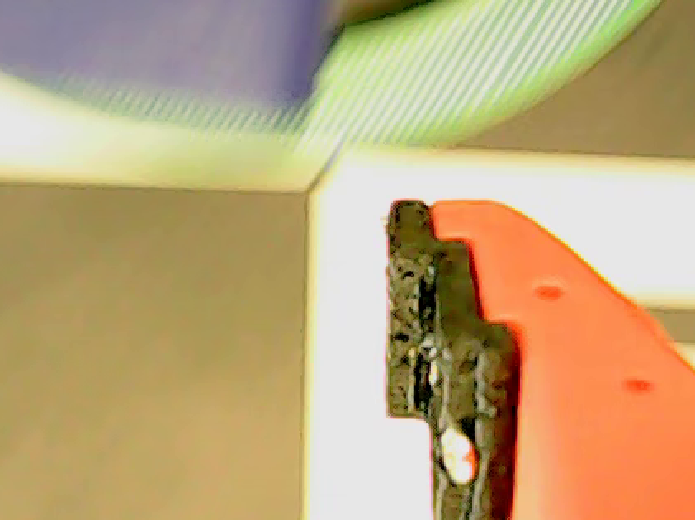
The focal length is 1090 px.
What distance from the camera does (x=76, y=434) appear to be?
110 mm

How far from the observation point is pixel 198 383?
10.6 centimetres

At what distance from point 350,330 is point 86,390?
0.03m

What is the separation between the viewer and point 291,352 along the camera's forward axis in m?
0.10

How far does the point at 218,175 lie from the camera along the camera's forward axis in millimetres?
95

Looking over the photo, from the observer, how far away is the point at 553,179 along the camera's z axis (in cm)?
9.4

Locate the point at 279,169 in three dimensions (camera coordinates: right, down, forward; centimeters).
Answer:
(-0.6, -0.8, 9.4)

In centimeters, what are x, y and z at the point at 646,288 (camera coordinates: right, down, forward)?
(2.8, 0.3, 10.0)

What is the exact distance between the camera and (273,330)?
0.338ft

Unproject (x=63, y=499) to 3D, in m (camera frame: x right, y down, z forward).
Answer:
(-0.030, 0.025, 0.114)

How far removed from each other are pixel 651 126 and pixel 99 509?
68 millimetres

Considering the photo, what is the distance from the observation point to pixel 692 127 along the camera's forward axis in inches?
3.64

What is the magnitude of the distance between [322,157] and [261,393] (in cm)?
2.6

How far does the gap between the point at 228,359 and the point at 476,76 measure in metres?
0.04

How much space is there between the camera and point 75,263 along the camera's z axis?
0.10m

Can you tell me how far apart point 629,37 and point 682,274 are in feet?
0.08

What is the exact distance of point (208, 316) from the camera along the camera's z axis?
102 mm
